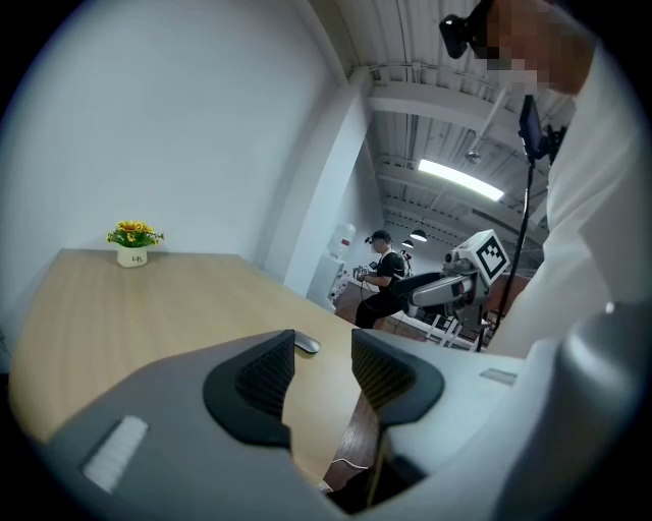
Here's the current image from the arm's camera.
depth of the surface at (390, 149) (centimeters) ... 227.7
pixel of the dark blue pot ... No dark blue pot visible
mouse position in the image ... (305, 344)
